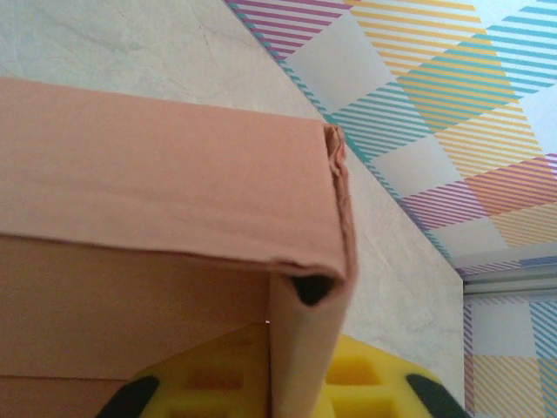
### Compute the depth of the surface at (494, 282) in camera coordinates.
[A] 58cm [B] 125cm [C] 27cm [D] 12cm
A

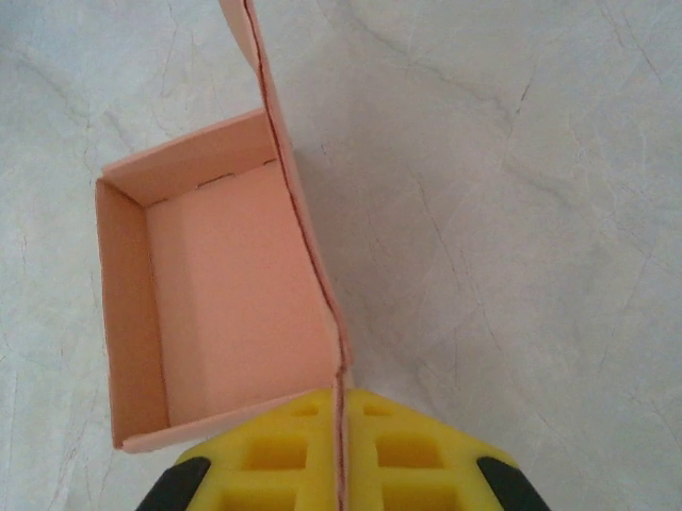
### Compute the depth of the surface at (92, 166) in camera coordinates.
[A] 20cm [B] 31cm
B

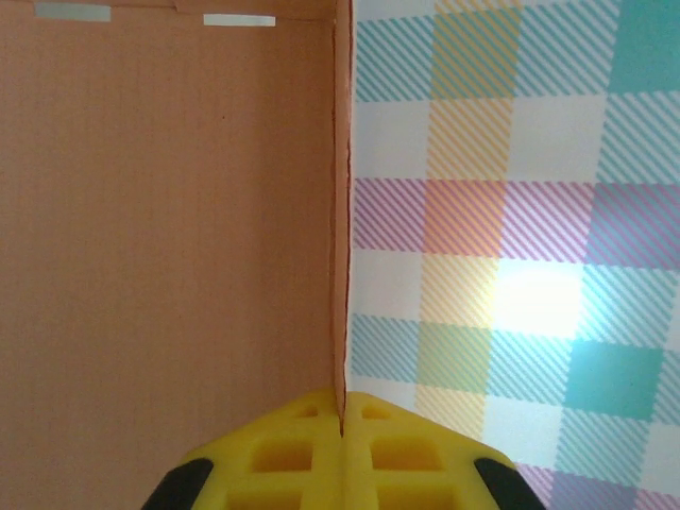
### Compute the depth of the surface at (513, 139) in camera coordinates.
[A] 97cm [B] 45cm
B

